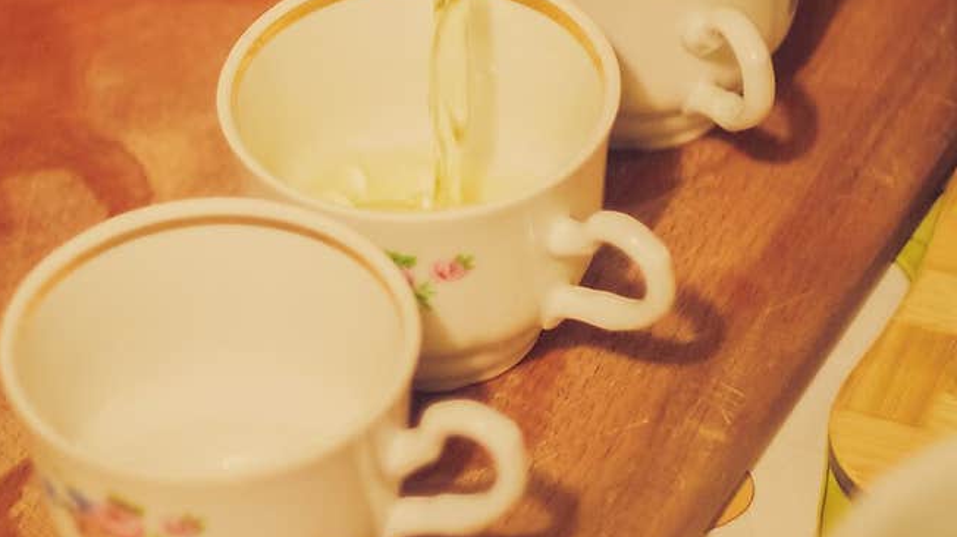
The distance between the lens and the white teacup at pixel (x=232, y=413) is 63.6 cm.
